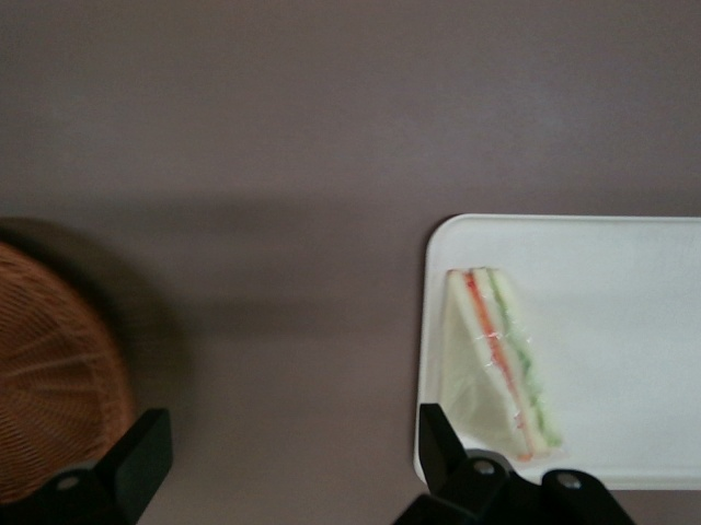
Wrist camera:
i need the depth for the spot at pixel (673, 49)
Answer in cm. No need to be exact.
Around 33 cm
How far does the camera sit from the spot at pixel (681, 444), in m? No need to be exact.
Around 0.41 m
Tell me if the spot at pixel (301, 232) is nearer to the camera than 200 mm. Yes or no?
No
